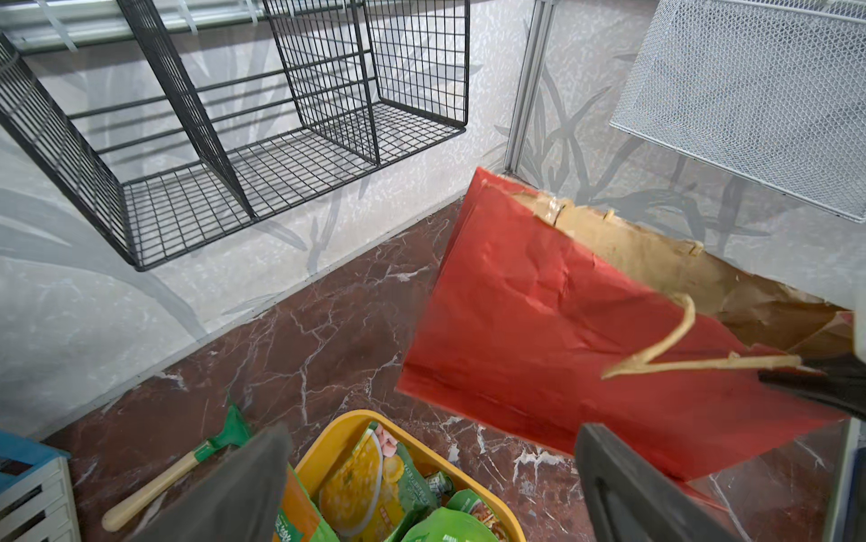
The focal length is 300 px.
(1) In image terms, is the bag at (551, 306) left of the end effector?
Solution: No
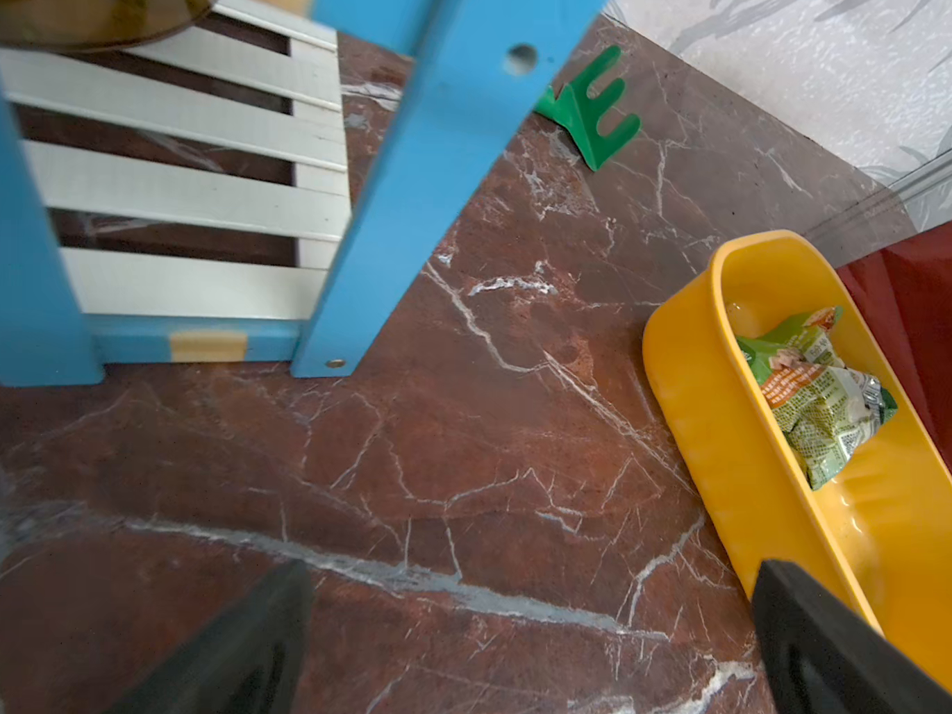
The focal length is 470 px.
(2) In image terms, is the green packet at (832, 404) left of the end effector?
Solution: No
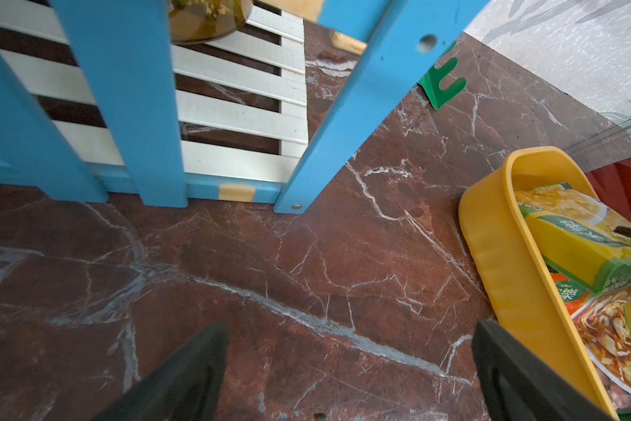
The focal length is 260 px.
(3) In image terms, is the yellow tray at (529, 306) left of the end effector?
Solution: No
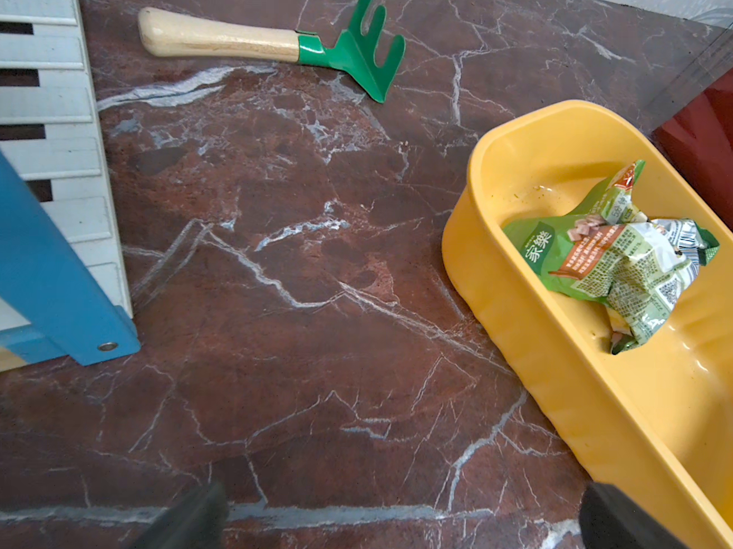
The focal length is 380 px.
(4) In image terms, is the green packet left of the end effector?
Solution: No
